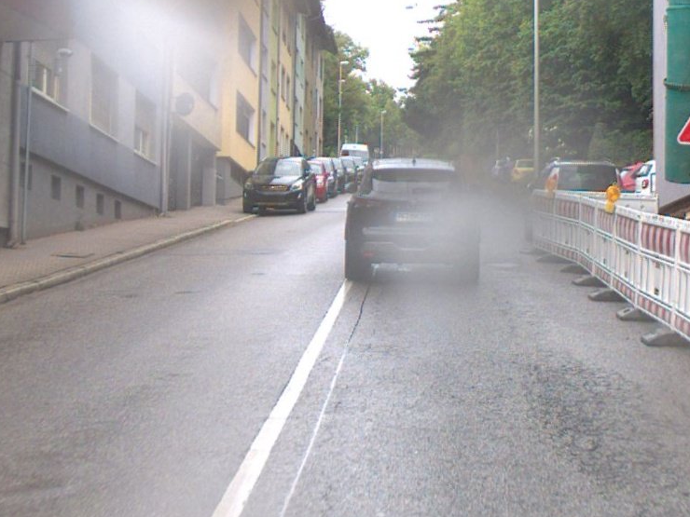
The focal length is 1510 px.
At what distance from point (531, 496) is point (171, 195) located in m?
32.5

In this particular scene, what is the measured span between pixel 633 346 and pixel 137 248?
1408 centimetres

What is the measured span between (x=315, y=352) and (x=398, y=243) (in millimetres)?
6734

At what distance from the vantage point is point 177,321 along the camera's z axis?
1519 centimetres

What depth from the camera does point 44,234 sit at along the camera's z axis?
2697 cm

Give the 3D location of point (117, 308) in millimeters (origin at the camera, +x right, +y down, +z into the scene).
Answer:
(-2460, 513, 16530)

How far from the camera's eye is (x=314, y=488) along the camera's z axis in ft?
24.3

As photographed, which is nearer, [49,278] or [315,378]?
[315,378]

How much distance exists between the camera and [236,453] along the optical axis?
8425 millimetres

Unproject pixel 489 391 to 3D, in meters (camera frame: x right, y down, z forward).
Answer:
(1.01, 0.88, 10.53)

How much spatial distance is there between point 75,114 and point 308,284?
1113cm

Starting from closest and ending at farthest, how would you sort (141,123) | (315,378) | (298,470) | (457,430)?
1. (298,470)
2. (457,430)
3. (315,378)
4. (141,123)

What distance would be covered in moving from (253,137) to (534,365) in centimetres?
4883

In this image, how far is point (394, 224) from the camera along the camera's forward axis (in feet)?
63.4

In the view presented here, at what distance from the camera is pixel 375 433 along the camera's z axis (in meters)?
8.91

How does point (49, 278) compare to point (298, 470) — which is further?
point (49, 278)

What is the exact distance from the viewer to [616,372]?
1188cm

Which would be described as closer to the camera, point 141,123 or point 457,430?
point 457,430

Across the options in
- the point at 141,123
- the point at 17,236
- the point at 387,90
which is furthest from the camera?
the point at 141,123

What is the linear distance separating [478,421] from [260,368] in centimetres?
281

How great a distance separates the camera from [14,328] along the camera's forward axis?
14788mm

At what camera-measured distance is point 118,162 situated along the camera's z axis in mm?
33332

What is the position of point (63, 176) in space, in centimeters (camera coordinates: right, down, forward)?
(-525, -147, 2847)
